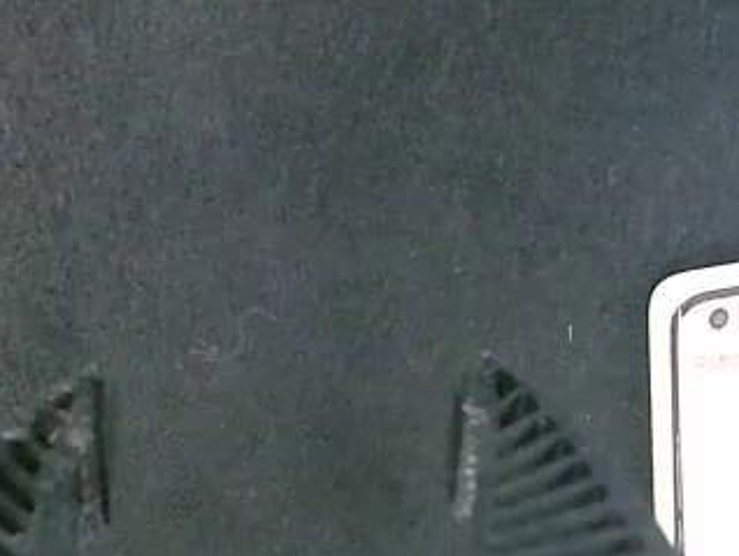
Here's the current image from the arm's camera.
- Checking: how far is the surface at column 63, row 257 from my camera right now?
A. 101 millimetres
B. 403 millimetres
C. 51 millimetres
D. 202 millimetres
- D
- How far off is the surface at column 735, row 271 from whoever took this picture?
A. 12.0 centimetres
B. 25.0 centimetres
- B
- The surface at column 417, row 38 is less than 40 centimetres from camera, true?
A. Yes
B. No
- A
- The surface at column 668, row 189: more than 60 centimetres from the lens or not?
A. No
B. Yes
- A
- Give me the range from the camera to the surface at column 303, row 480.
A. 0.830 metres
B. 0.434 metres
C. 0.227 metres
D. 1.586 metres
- C
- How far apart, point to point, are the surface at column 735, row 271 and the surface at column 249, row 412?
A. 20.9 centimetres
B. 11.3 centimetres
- B
